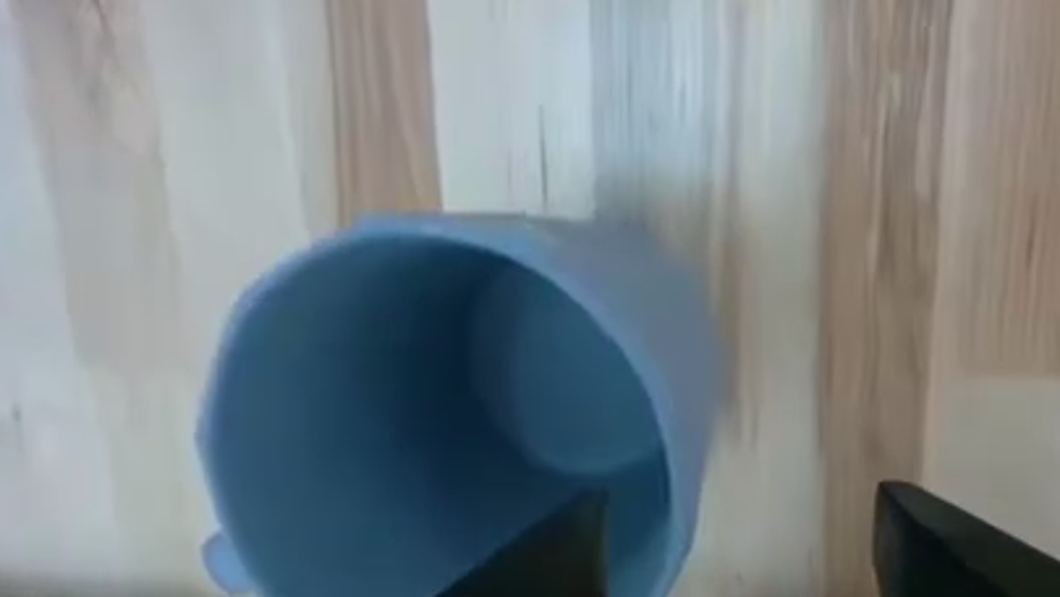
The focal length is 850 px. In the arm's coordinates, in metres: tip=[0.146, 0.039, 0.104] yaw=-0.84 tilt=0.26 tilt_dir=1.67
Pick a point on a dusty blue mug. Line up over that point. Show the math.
Dusty blue mug: pixel (469, 370)
Spot straight below the gripper: (795, 357)
Error right in the image ≈ -0.090 m
Error up in the image ≈ -0.006 m
Image right, in the arm's axes = (cos(yaw), sin(yaw)) = (cos(-0.84), sin(-0.84)) = (0.667, -0.745)
Image up, in the arm's axes = (-sin(yaw), cos(yaw)) = (0.745, 0.667)
Move = error right * image right + error up * image up = -0.090 * (0.667, -0.745) + (-0.006) * (0.745, 0.667) = (-0.065, 0.063) m
New position = tip + move = (0.146, 0.039) + (-0.065, 0.063) = (0.081, 0.102) m
Distance to move = sqrt((-0.065)^2 + 0.063^2) = 0.091 m
Already lined up (within 0.02 m)? 0.091 >= 0.02, so no
